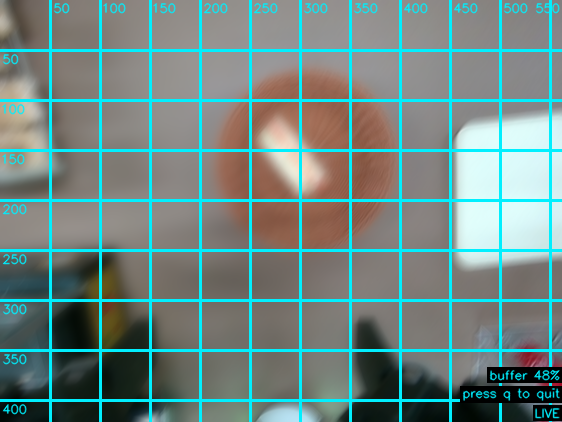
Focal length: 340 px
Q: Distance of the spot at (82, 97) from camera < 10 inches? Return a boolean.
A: false
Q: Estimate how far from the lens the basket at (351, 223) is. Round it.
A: 23 inches
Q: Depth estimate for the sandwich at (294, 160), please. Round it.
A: 20 inches
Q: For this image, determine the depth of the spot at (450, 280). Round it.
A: 26 inches
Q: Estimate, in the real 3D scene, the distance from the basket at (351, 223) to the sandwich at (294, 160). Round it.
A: 6 inches
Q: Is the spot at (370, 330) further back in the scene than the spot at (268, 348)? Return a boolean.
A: false
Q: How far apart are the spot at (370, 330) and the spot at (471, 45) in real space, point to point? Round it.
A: 24 inches
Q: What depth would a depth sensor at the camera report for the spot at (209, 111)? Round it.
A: 23 inches
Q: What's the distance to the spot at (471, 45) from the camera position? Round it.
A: 22 inches
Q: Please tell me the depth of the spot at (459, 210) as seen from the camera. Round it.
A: 24 inches
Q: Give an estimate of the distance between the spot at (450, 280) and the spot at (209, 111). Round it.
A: 21 inches
